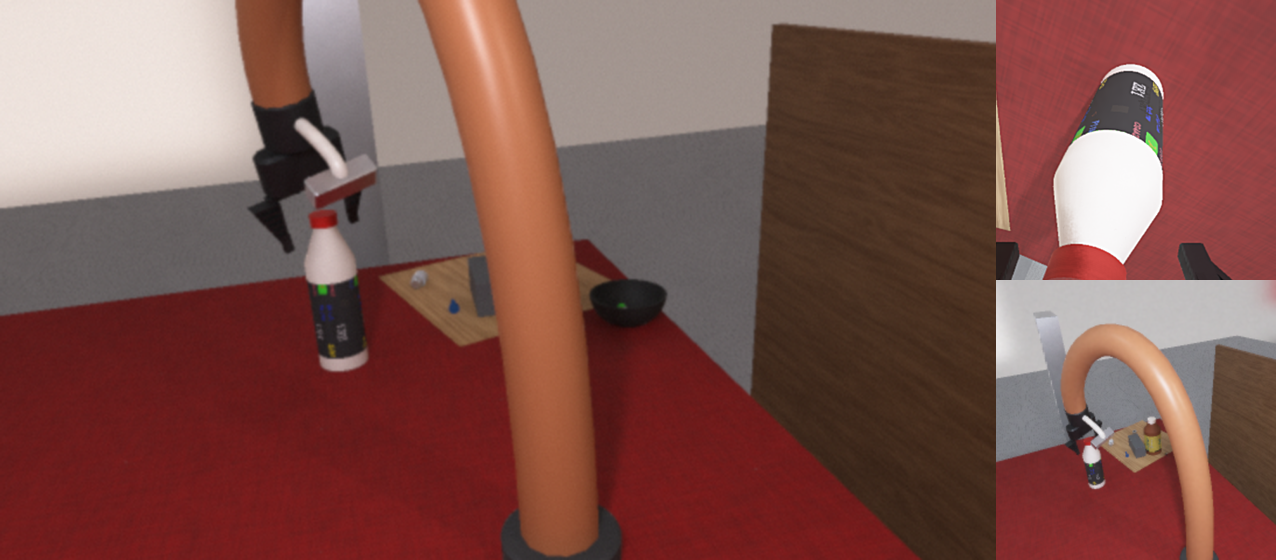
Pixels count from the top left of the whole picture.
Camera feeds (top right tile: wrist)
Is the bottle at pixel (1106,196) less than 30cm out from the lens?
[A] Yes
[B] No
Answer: [A]
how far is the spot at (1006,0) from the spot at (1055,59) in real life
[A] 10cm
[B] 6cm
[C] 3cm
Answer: [B]
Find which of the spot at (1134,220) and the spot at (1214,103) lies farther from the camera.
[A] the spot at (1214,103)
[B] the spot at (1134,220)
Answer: [A]
